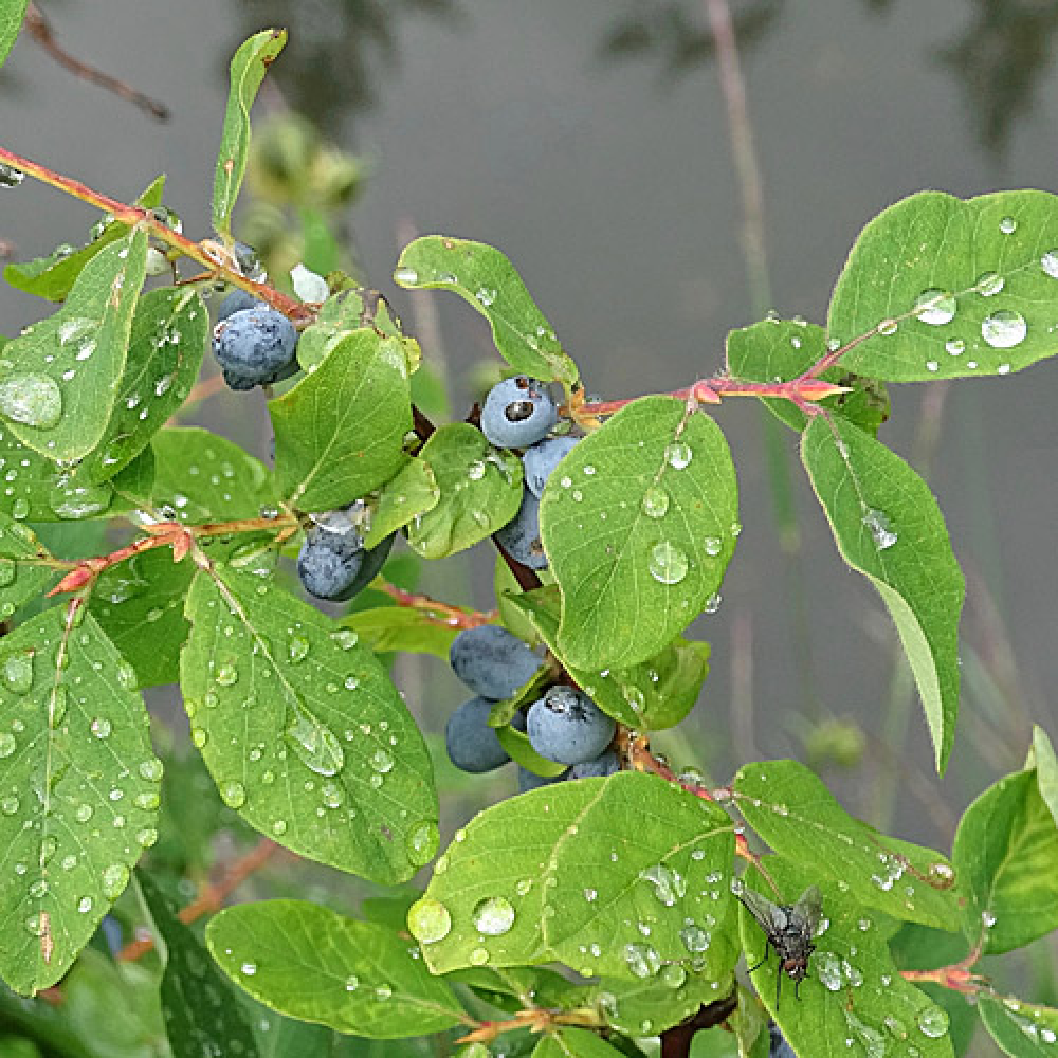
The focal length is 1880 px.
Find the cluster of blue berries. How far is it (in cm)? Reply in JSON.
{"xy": [542, 453], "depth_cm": 16.0}
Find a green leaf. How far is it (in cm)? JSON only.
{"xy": [896, 557], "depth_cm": 15.5}
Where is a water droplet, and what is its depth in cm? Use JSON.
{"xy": [316, 745], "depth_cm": 15.1}
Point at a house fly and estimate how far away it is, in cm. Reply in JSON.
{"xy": [786, 932], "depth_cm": 15.2}
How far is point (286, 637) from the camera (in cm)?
15.5
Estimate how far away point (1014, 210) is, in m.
0.160
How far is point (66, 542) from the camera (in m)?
0.201
